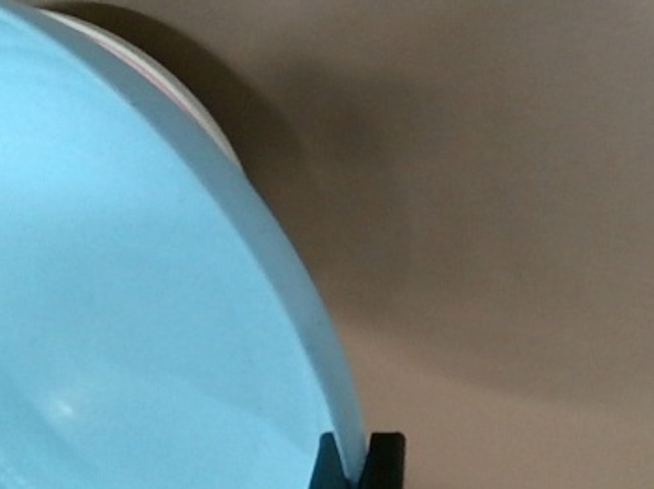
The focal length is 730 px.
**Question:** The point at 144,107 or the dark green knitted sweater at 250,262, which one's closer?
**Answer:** not in this picture

**Question:** Along the viewing direction, how far away is the point at 496,178?
**Answer:** 30.4cm

**Question:** Please determine how far apart the point at 88,484 and the point at 598,144 are.
**Answer:** 21.7cm

**Question:** Point to the blue plate.
**Answer:** 51,316

